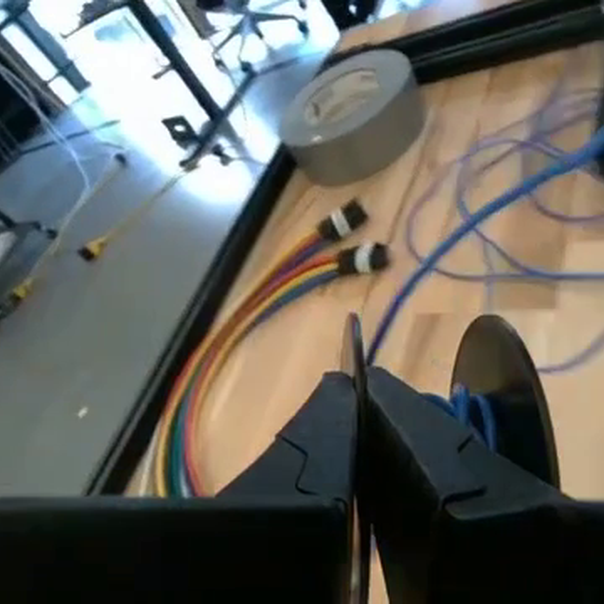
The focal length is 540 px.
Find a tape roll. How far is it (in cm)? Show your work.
Location: (353, 119)
Opposite edges: (296, 158), (413, 80)
Size in pixels = sqrt((413 - 296)^2 + (158 - 80)^2) = 141 px
Actual size: about 12.3 cm
Distance = focal length * actual size / size in pixels = 540 * 12.3 / 141 = 47.1 cm
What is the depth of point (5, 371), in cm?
235.5
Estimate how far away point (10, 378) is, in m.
2.304
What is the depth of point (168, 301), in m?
2.083
